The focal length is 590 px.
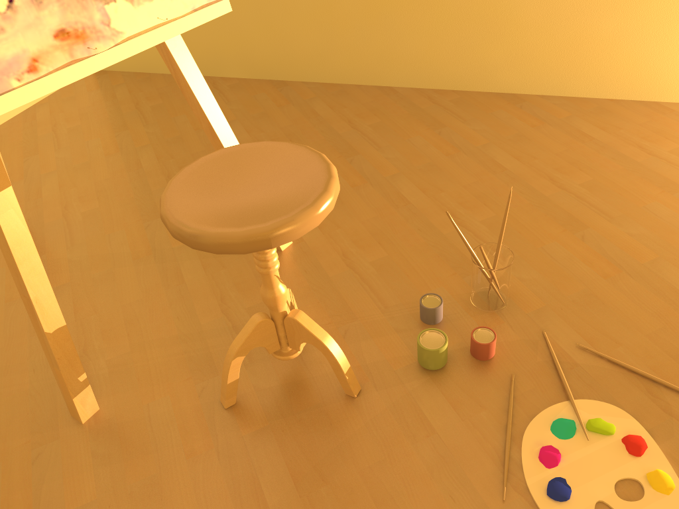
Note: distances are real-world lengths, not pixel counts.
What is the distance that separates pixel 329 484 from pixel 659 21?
6.69 feet

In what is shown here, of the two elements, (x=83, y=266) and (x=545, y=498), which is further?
(x=83, y=266)

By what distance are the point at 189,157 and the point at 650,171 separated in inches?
67.3

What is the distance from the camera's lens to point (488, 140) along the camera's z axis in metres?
2.25

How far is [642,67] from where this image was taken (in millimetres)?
2295

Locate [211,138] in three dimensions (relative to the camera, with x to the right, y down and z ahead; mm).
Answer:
(-350, -317, 1604)

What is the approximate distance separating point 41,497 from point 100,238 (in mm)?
956

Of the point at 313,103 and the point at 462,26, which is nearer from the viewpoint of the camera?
the point at 462,26

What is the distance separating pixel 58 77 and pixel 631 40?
6.73 feet

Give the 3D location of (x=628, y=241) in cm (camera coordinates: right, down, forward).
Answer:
(84, -4, 171)

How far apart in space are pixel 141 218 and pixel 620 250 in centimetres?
156

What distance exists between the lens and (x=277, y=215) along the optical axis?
1041 millimetres

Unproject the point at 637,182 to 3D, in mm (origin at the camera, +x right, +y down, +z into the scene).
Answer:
(982, -237, 1937)

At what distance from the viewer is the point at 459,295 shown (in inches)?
63.4

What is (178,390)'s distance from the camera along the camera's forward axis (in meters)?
1.46

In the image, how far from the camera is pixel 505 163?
6.92 feet

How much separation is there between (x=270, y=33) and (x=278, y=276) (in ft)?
6.14

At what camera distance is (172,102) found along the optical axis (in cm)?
284

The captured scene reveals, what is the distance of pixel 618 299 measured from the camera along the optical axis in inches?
60.6

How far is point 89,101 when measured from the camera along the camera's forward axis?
9.72ft

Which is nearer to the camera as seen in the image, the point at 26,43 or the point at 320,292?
the point at 26,43

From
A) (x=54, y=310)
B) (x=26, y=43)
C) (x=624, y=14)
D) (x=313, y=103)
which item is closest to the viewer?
(x=26, y=43)

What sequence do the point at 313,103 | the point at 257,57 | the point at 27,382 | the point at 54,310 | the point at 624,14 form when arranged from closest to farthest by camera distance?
the point at 54,310, the point at 27,382, the point at 624,14, the point at 313,103, the point at 257,57
